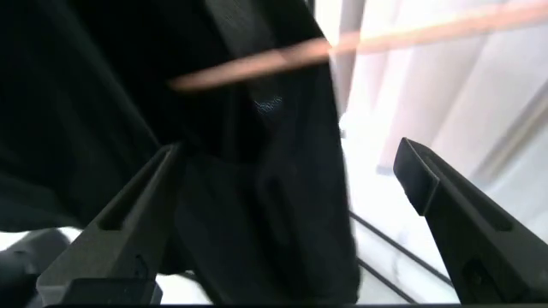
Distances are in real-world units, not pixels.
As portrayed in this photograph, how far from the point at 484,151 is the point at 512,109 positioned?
0.18 meters

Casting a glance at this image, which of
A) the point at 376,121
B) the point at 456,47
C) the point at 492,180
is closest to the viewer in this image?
the point at 456,47

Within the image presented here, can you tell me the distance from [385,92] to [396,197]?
431 mm

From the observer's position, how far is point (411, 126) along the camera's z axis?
100.8 centimetres

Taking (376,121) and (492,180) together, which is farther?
(376,121)

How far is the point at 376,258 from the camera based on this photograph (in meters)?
1.01

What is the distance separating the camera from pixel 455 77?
80.7 centimetres

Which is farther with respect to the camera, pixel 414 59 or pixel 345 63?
pixel 345 63

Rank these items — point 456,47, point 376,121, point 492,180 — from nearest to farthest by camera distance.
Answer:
1. point 456,47
2. point 492,180
3. point 376,121

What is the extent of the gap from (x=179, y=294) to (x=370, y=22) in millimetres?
1125

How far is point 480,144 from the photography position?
87.5 centimetres

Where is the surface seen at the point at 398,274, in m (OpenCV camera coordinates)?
(0.448, 0.425, 0.972)

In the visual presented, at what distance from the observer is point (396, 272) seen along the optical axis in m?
0.98

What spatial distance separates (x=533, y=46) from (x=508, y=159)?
1.166 ft

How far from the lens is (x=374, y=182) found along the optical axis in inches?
46.95

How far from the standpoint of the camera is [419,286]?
3.082 ft

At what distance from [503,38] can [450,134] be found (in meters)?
0.34

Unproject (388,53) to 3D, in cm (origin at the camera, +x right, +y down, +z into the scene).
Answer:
(39.0, -33.6, 92.4)

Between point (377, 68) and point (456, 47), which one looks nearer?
point (456, 47)

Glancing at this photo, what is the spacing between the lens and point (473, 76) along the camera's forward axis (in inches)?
30.41

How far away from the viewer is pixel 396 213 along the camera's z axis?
1.10 meters

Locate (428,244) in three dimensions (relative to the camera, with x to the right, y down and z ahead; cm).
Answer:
(57.8, 33.4, 101.5)

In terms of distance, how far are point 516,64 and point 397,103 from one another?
355mm
